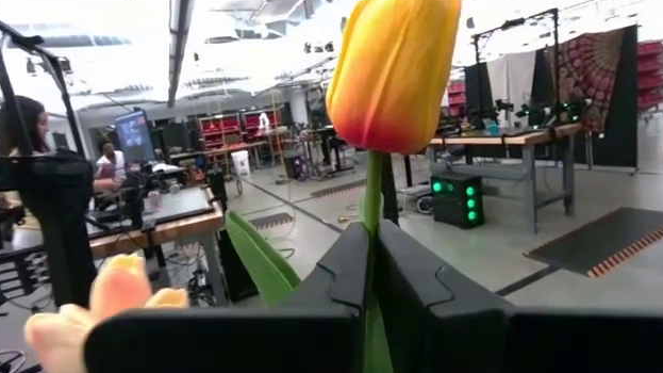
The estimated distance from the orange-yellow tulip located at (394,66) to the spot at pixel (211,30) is 545.3 cm.
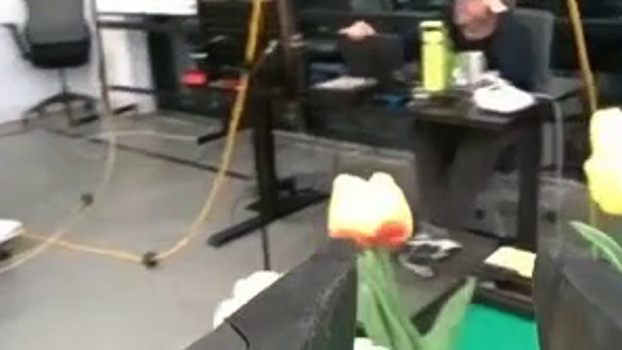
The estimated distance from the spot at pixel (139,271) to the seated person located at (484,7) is 172.0 cm.
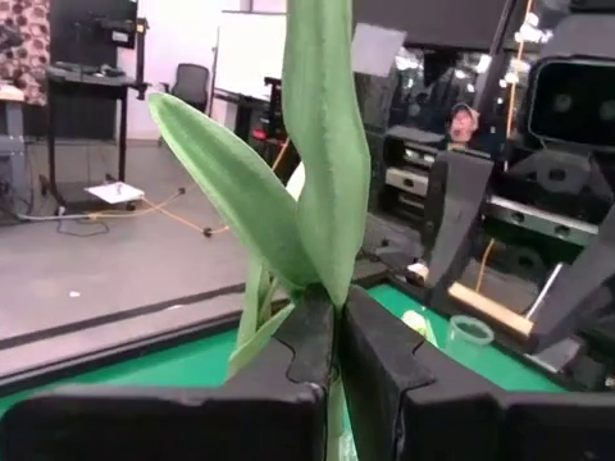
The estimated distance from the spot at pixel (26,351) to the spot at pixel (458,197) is 188.0 cm.
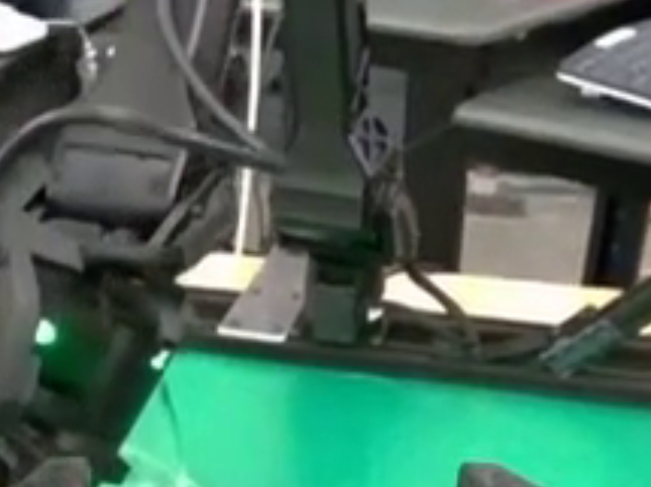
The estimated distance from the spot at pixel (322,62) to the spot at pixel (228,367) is 23.6 cm.
